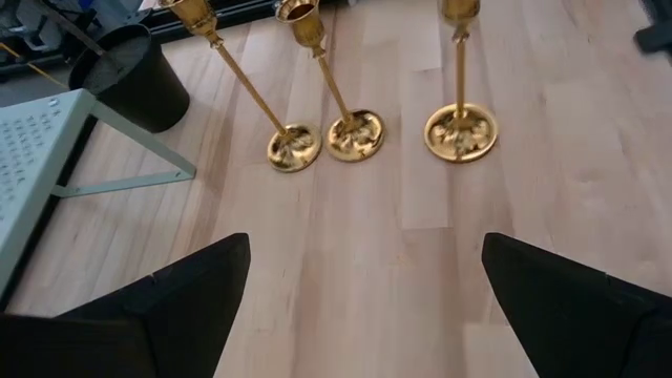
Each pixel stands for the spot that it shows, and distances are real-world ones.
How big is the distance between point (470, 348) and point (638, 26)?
0.349m

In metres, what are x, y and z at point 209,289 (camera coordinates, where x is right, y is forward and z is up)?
(-0.030, 0.080, -0.023)

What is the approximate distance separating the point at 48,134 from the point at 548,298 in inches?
13.80

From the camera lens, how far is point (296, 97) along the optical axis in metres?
0.426

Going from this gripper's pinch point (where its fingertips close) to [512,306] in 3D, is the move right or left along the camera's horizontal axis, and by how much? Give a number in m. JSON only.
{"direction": "right", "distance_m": 0.038}

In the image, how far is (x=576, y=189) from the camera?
10.98 inches

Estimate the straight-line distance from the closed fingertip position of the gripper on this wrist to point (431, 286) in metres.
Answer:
0.190

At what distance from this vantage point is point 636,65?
0.313 m

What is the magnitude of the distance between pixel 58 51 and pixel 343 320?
319.3 cm

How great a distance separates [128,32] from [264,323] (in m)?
0.413

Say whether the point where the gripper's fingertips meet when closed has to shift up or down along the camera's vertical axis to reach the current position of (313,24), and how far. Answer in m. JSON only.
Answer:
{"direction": "up", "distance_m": 0.138}

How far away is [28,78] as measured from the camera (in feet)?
8.261

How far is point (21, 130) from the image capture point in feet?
0.941

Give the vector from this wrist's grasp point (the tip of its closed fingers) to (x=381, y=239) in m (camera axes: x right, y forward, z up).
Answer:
(0.029, 0.199, -0.024)

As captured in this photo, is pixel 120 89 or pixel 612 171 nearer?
pixel 612 171

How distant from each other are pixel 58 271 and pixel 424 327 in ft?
1.441

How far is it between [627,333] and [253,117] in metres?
0.424

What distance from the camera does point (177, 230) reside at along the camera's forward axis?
38.7cm

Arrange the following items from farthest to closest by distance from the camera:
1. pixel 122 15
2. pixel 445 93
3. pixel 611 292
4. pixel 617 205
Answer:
pixel 122 15
pixel 445 93
pixel 617 205
pixel 611 292

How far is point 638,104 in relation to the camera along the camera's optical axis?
0.970 feet

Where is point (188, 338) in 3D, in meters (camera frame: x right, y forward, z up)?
(-0.032, 0.071, -0.031)

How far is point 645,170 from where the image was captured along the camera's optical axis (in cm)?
27.0

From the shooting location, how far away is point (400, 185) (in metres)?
0.328

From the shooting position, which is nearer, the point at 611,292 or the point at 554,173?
the point at 611,292

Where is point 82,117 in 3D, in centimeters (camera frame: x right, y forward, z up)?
(-21.8, 28.6, 6.4)

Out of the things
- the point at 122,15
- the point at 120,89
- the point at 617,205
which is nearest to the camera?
the point at 617,205

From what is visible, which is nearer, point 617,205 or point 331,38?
point 617,205
